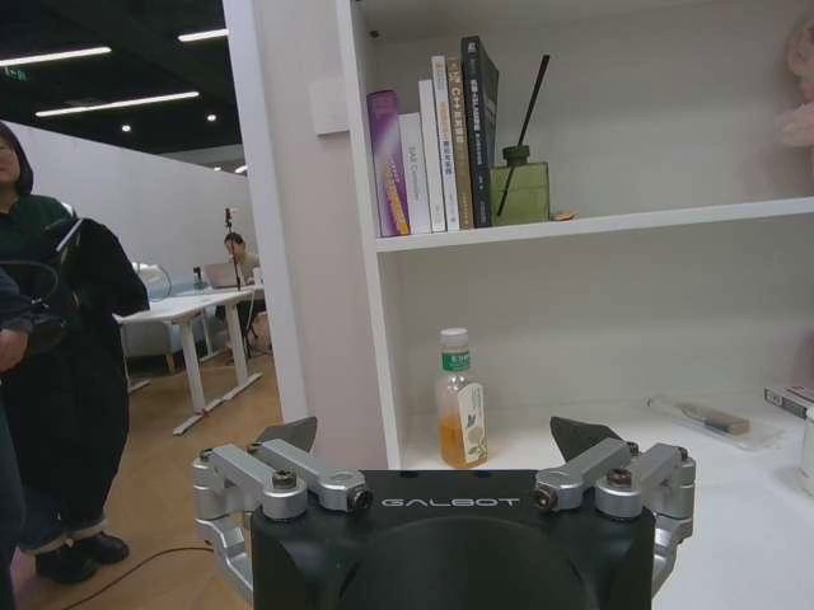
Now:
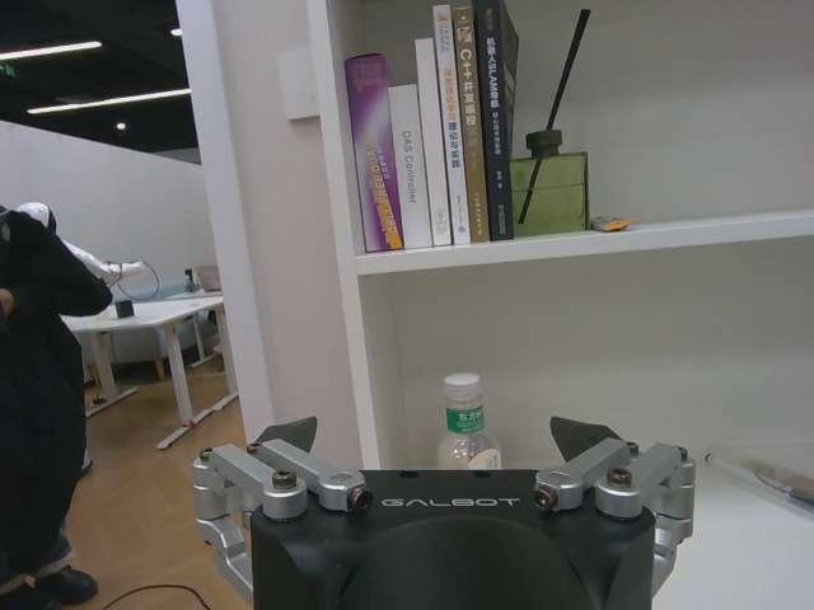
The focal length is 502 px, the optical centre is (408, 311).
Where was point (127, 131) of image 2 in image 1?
[131, 133]
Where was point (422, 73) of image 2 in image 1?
[424, 104]
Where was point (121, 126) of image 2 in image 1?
[126, 128]
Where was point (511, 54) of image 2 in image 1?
[492, 85]
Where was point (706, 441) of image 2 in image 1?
[650, 392]
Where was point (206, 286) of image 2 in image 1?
[214, 283]
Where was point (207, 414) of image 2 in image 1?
[218, 404]
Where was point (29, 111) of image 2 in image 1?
[38, 113]
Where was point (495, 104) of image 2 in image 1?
[477, 128]
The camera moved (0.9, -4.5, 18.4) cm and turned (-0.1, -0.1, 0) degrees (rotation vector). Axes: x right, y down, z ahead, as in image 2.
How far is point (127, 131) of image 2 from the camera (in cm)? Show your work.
In image 1: (131, 133)
Lens distortion: small
Corrected for the turn = (131, 133) rotated by (0.1, 0.1, 0) degrees = (132, 132)
Parallax in x = 132 - 127 = 5 px, too small to triangulate
Estimated depth ~ 543.2 cm
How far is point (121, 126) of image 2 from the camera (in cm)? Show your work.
In image 1: (126, 128)
Lens distortion: small
Corrected for the turn = (126, 128) rotated by (0.1, 0.1, 0) degrees = (127, 127)
Parallax in x = 127 - 121 = 6 px, too small to triangulate
Estimated depth ~ 538.8 cm
